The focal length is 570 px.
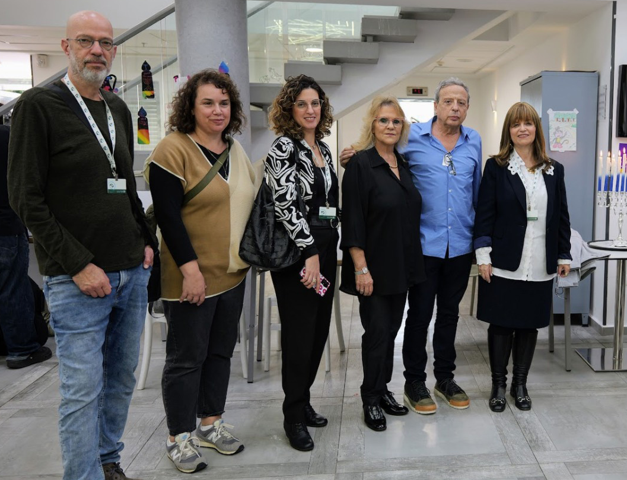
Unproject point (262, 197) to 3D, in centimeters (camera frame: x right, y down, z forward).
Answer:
(-21, -18, 232)

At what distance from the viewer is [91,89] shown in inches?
74.4

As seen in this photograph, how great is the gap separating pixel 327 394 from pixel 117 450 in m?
1.30

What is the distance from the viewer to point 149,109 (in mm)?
4239

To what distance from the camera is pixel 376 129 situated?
2.61 metres

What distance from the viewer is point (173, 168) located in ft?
6.88

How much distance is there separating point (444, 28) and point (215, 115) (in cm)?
332

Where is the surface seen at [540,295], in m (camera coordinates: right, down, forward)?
(1.13, 0.28, 2.84)

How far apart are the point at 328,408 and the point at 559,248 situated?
1449mm

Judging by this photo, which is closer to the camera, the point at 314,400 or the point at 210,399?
the point at 210,399

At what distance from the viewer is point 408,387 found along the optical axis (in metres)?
2.98

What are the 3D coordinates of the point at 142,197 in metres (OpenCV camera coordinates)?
(-1.35, -0.34, 4.46)

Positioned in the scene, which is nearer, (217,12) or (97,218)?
(97,218)

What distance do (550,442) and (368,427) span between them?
2.71 feet

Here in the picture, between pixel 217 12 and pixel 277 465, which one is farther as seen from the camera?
pixel 217 12

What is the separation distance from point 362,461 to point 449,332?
0.86 m

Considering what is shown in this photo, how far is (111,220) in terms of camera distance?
189 cm

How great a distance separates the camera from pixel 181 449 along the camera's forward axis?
2.34 m

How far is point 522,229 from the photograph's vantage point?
9.14ft

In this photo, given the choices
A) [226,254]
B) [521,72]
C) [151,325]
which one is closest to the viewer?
[226,254]

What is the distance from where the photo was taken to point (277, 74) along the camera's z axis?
4707 millimetres

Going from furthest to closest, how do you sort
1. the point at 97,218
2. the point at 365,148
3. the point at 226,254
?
the point at 365,148 > the point at 226,254 > the point at 97,218

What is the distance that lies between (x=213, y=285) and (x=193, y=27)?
2315 mm
